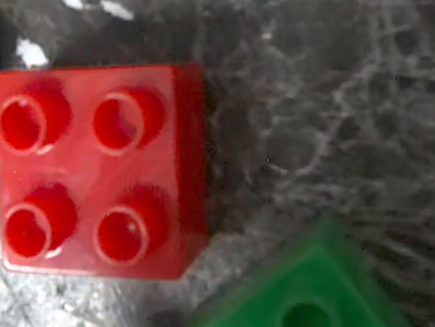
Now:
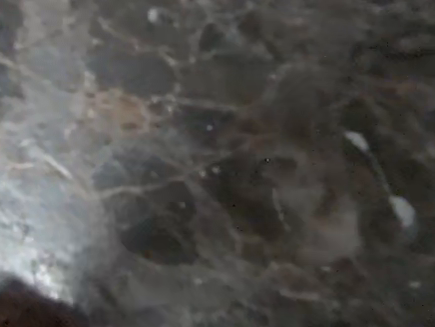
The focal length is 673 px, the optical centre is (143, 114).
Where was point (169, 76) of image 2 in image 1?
out of view
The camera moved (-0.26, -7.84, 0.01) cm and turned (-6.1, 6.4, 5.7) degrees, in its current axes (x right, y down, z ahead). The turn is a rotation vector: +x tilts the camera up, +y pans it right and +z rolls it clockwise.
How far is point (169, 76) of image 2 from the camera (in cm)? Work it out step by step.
In image 1: out of view, so can't triangulate
Estimated depth ≈ 10.4 cm
